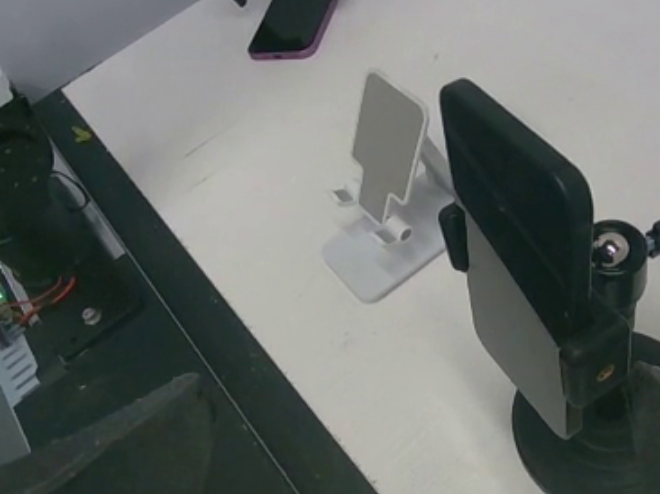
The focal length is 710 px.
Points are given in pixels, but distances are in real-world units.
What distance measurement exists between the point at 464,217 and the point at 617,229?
0.06 meters

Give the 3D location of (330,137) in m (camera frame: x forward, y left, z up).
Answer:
(0.602, -0.002, 0.090)

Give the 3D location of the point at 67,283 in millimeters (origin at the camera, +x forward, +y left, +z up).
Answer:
(575, 201, -30)

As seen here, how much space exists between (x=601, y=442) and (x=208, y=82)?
50.7 cm

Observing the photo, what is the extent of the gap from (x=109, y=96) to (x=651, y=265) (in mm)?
552

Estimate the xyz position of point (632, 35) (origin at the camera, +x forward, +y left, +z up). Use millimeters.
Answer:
(566, -249, 176)

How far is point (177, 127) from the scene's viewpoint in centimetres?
68.0

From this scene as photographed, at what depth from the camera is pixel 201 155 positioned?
0.64 metres

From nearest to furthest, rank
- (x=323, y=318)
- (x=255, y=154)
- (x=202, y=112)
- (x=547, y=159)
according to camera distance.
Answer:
(x=547, y=159), (x=323, y=318), (x=255, y=154), (x=202, y=112)

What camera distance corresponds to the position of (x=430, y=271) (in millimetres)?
487

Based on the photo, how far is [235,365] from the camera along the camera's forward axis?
1.619 ft

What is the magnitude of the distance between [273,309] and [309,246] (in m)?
0.06

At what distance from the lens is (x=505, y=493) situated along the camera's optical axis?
0.38 m

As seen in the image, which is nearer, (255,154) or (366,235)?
(366,235)

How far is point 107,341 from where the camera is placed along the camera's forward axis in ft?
1.77

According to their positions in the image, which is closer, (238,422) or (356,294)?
(238,422)

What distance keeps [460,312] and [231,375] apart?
16.2cm

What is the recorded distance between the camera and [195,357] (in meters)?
0.51

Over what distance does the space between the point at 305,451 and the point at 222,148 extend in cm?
30.3

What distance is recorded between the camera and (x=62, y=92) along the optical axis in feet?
2.59

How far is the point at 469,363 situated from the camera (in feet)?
1.42

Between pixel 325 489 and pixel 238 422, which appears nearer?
pixel 325 489

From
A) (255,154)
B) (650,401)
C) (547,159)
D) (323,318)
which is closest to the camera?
(650,401)
